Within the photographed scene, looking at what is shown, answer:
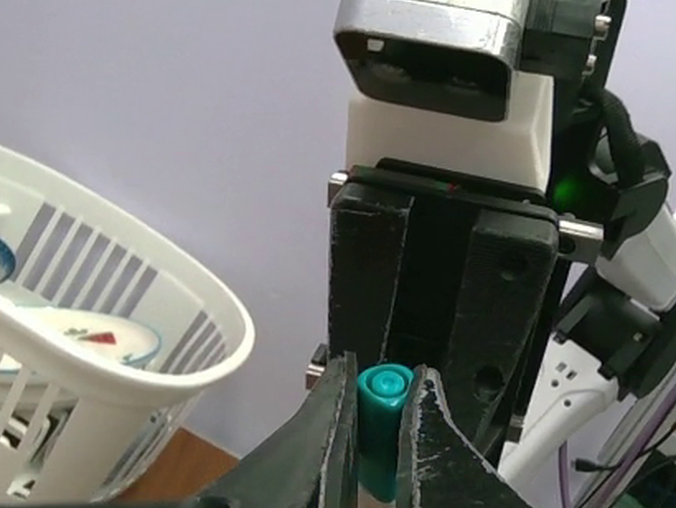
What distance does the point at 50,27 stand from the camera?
755 millimetres

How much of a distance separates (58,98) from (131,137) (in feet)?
0.29

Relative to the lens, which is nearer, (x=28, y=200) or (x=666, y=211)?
(x=666, y=211)

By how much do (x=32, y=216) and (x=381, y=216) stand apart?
0.69 m

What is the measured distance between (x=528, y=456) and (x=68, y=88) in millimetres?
628

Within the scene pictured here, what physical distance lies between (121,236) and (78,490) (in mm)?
331

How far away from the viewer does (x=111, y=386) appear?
453 mm

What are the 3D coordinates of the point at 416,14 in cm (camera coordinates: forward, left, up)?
(14.0, -1.7, 5.2)

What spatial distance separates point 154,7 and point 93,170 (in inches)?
7.67

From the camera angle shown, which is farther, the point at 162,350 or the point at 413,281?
the point at 162,350

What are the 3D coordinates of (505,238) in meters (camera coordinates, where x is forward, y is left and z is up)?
(0.159, -0.042, 0.004)

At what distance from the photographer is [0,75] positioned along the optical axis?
0.77m

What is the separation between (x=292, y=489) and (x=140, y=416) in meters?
0.44

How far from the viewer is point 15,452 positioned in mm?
478

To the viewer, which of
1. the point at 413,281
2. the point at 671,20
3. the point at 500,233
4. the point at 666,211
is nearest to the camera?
the point at 500,233

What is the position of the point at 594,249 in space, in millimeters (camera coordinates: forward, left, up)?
(172, -72, 1)

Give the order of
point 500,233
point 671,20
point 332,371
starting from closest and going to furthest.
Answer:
point 332,371
point 500,233
point 671,20

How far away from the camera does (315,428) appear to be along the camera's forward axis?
10.4cm

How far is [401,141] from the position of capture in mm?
185

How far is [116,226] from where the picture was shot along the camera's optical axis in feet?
2.50

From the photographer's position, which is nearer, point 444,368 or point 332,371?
point 332,371

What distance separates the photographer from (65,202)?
2.499 ft

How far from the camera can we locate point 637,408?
73.1 centimetres
